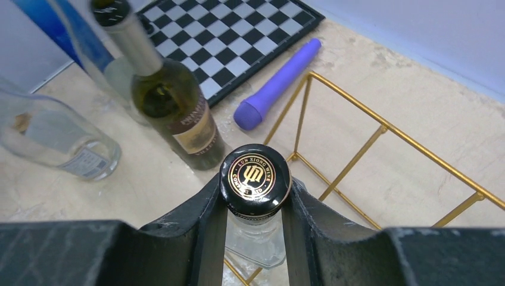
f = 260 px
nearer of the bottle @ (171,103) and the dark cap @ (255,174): the dark cap
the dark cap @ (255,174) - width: 3.0 centimeters
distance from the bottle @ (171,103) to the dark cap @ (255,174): 18.6 centimeters
